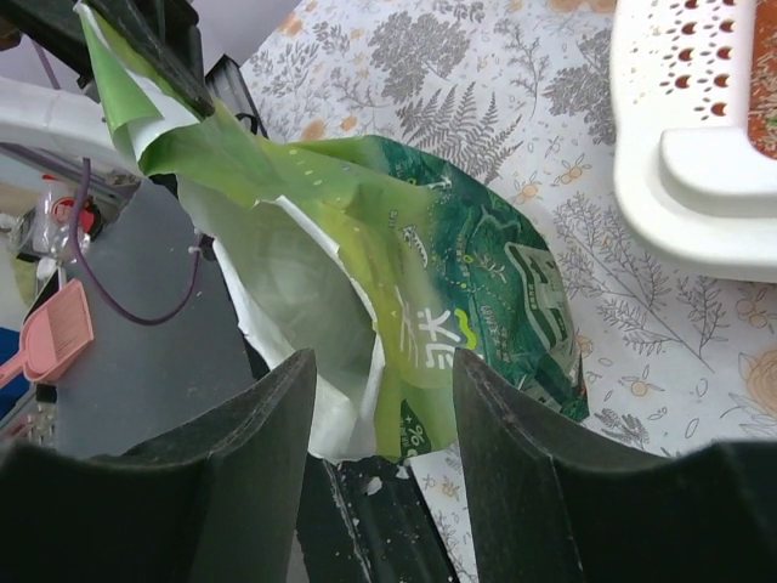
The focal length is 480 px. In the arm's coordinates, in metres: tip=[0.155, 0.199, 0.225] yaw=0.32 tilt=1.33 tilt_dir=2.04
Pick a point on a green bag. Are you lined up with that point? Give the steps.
Green bag: pixel (324, 282)
Going straight down, the gripper lands at: (560, 435)
Offset right in the image ≈ -0.038 m
Offset up in the image ≈ 0.041 m
Image right, in the arm's axes = (cos(yaw), sin(yaw)) = (cos(0.32), sin(0.32)) = (0.949, 0.315)
Image up, in the arm's axes = (-sin(yaw), cos(yaw)) = (-0.315, 0.949)
Move = offset right * image right + offset up * image up = -0.038 * (0.949, 0.315) + 0.041 * (-0.315, 0.949) = (-0.049, 0.027) m
Target = tip + move = (0.155, 0.199) + (-0.049, 0.027) = (0.106, 0.226) m
Length of the move = sqrt((-0.049)^2 + 0.027^2) = 0.056 m
Lined up (within 0.02 m)? 0.056 >= 0.02, so no
